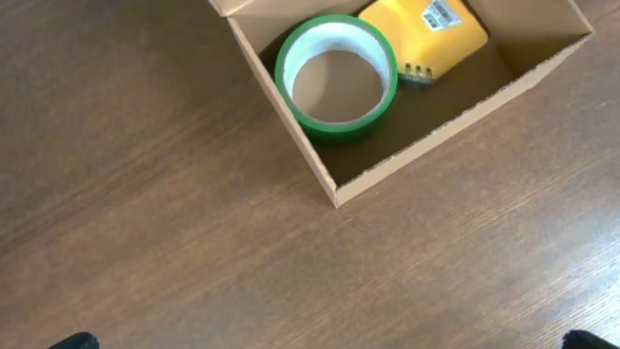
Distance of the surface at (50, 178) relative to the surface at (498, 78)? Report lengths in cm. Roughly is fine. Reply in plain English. Roughly 38 centimetres in a straight line.
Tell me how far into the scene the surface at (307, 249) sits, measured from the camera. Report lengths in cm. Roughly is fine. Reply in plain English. About 37 centimetres from the camera.
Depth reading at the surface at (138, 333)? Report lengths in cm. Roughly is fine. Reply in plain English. The depth is 37 centimetres.
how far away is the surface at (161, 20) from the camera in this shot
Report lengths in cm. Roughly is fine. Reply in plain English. Roughly 41 centimetres.
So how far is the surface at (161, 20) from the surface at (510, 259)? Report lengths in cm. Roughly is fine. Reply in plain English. My estimate is 35 centimetres.
